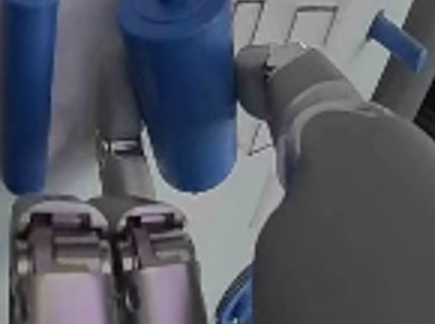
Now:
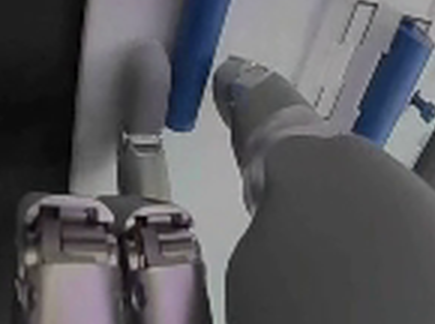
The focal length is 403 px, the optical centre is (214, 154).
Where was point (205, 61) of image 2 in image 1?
[41, 112]
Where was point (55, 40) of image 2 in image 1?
out of view
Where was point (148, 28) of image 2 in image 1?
out of view
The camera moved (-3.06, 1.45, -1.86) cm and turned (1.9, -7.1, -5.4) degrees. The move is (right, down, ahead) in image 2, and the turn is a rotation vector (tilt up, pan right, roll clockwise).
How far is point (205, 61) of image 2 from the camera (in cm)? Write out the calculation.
Same point in image 1: (41, 112)
Lens distortion: too large to triangulate
Depth ≈ 12.9 cm
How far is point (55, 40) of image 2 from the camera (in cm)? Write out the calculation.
Same point in image 1: out of view, so can't triangulate
Depth ≈ 11.3 cm
